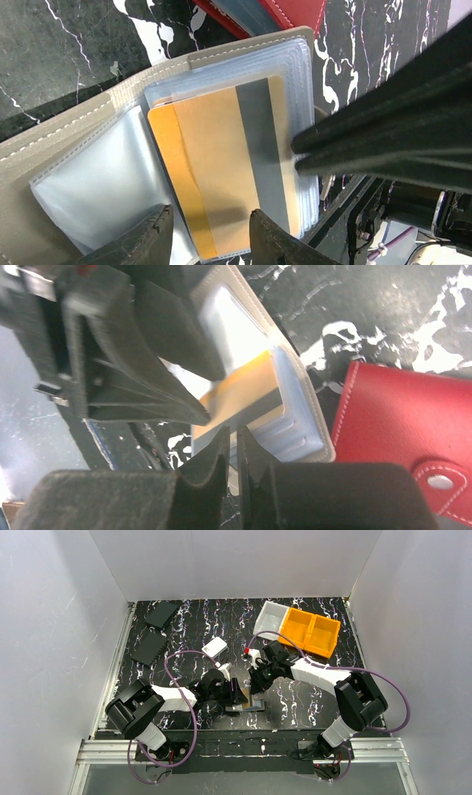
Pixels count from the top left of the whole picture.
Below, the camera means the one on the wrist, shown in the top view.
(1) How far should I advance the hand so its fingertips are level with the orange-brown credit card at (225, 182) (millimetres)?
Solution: 7 mm forward.
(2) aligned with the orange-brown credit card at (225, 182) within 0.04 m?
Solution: yes
